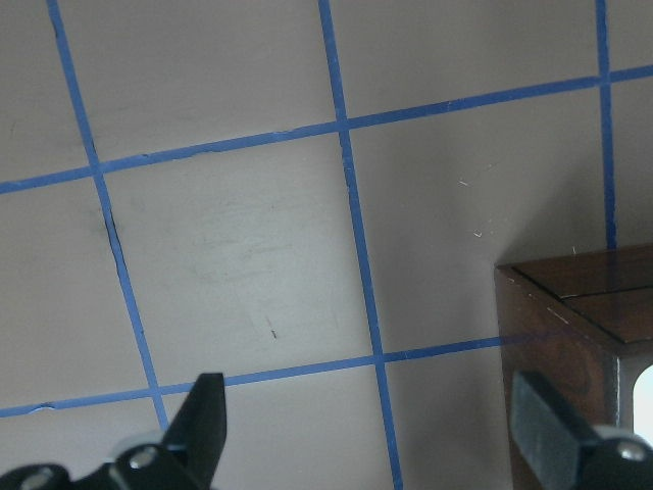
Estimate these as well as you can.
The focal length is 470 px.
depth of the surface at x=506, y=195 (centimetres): 45.5
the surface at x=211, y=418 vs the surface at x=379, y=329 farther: surface at x=379, y=329
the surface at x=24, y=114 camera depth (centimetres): 45.8
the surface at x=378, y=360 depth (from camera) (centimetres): 48.5
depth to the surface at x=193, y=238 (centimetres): 47.1
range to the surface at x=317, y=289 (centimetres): 47.5
